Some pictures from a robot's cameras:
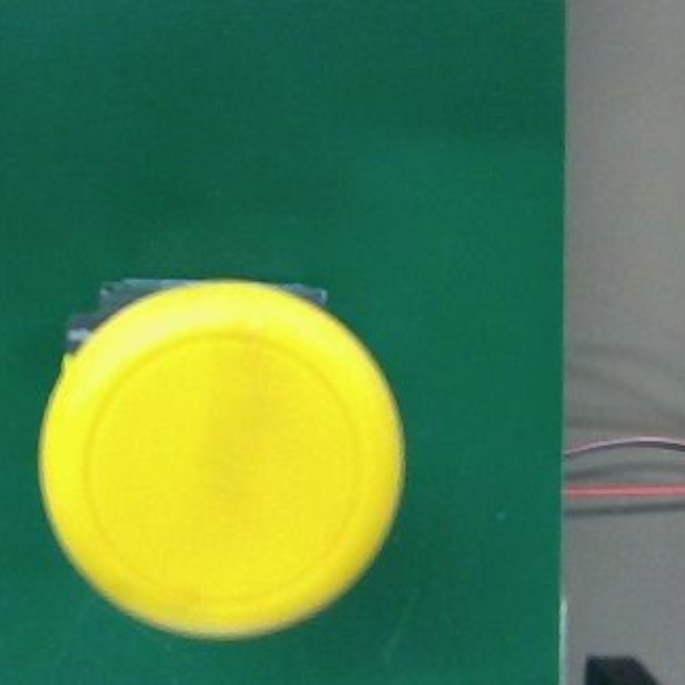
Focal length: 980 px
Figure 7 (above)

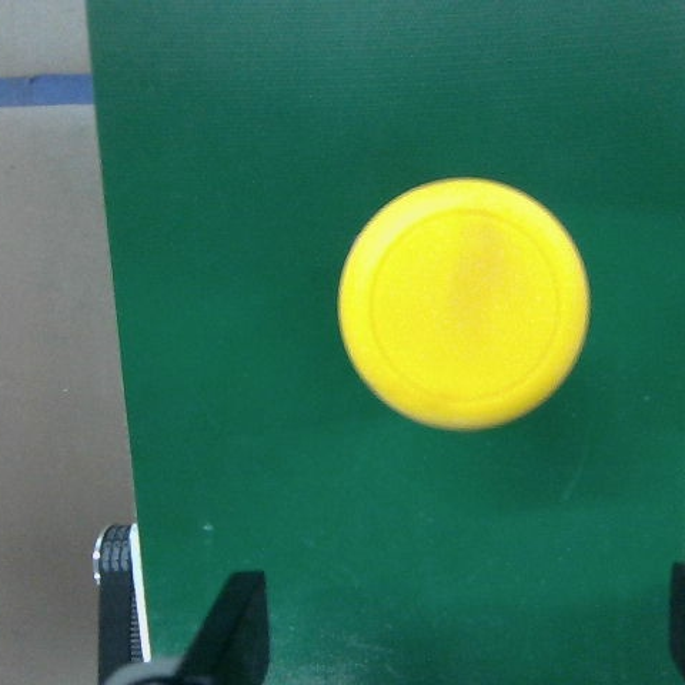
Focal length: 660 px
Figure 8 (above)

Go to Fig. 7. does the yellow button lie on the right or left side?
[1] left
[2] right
1
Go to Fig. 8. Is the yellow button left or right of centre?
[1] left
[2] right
2
